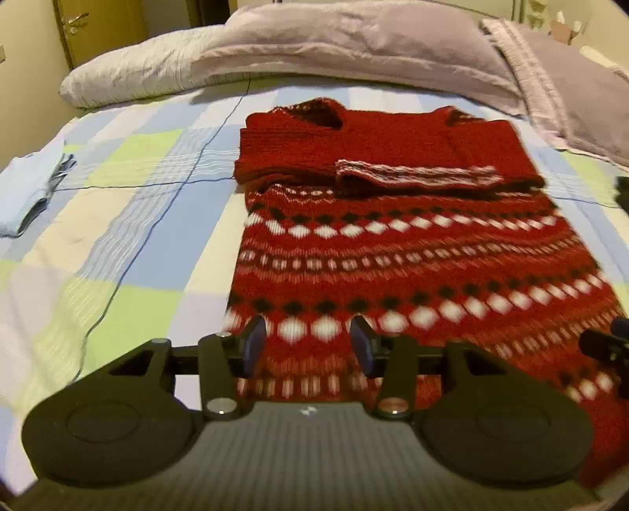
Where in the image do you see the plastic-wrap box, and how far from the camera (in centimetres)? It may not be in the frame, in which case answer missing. missing
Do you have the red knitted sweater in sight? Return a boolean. true
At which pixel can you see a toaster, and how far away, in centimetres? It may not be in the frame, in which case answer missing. missing
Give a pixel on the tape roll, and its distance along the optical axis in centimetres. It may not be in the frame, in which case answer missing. missing
